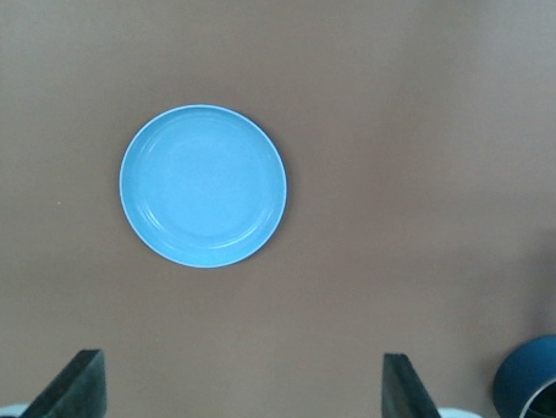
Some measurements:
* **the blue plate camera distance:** 0.59 meters
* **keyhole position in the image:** not visible
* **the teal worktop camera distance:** not in this picture
